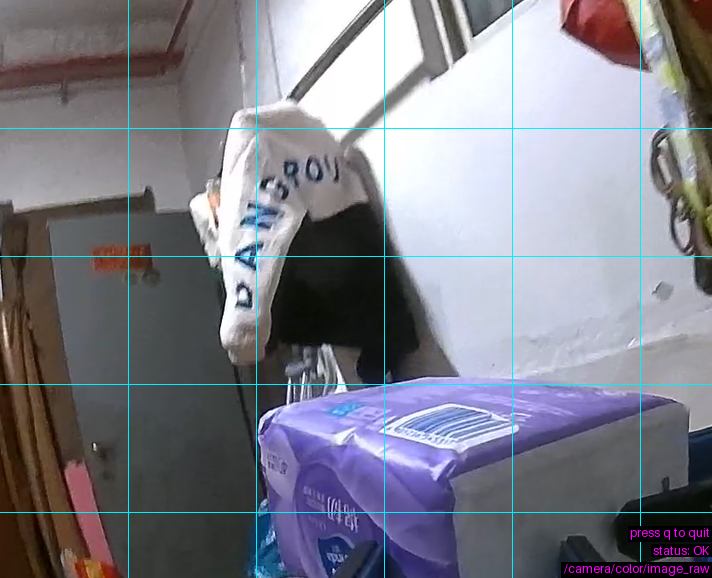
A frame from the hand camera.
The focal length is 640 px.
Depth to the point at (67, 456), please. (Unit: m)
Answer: By my estimate, the point at (67, 456) is 2.47 meters from the camera.
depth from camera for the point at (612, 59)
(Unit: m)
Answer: The range from the camera to the point at (612, 59) is 0.79 meters.
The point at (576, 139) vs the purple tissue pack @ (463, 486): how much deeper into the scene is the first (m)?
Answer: In this image, the point at (576, 139) is behind the purple tissue pack @ (463, 486) by roughly 0.91 meters.
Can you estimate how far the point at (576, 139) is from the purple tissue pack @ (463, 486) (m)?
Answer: As the crow flies, the purple tissue pack @ (463, 486) to the point at (576, 139) is 1.03 meters.
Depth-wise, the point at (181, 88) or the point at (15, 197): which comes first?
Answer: Between the point at (181, 88) and the point at (15, 197), the one more in the foreground is the point at (15, 197).
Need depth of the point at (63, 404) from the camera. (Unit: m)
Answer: In camera coordinates, the point at (63, 404) has a depth of 2.52 meters.
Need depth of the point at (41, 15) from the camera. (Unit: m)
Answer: The point at (41, 15) appears at a camera distance of 2.79 meters.
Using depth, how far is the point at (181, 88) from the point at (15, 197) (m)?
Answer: The Euclidean distance from the point at (181, 88) to the point at (15, 197) measures 1.03 meters.
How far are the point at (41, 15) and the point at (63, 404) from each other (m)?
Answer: The straight-line distance between the point at (41, 15) and the point at (63, 404) is 1.94 meters.
